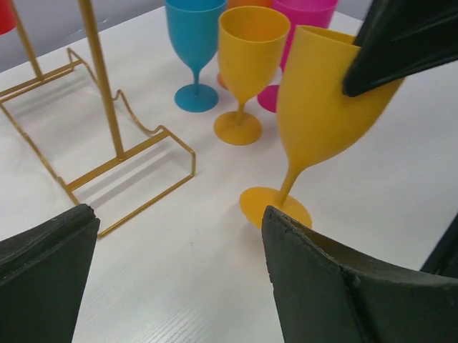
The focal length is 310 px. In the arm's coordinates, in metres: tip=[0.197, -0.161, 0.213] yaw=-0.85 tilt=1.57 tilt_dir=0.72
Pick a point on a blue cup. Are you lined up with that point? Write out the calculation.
Blue cup: at (192, 14)
Spot straight below the gripper: (186, 321)
Error right in the image ~ 0.008 m
Error up in the image ~ 0.309 m
Image right, in the arm's axes = (cos(yaw), sin(yaw)) = (cos(-0.85), sin(-0.85)) = (0.660, -0.751)
Image up, in the arm's axes = (-sin(yaw), cos(yaw)) = (0.751, 0.660)
Move = error right * image right + error up * image up = 0.008 * (0.660, -0.751) + 0.309 * (0.751, 0.660) = (0.237, 0.198) m
Target = tip + move = (0.197, -0.161) + (0.237, 0.198) = (0.434, 0.037) m
Length of the move = sqrt(0.237**2 + 0.198**2) = 0.309 m
Lined up (within 0.02 m)? 0.309 >= 0.02, so no
